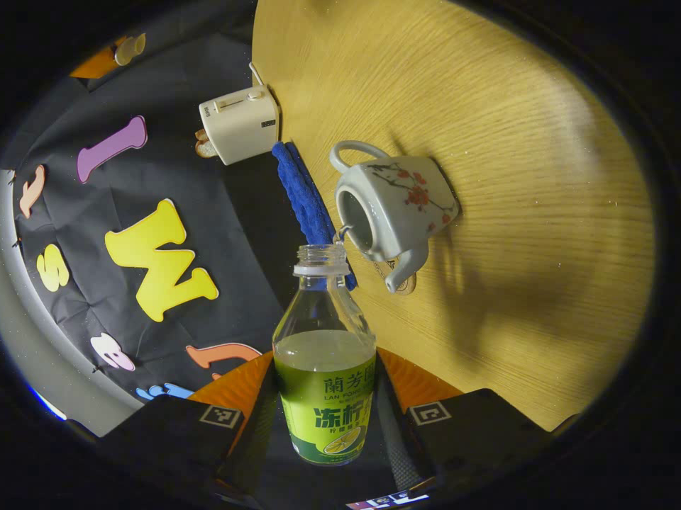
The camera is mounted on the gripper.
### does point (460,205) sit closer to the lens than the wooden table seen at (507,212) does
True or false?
False.

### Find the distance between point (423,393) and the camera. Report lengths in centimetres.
7.7 centimetres or so.

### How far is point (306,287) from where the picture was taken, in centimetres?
10.9 centimetres or so.

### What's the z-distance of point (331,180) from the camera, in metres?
Maybe 0.304 metres.

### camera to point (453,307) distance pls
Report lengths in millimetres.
Around 175 millimetres.

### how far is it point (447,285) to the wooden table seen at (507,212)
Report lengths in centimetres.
Straight line: 9.6 centimetres.

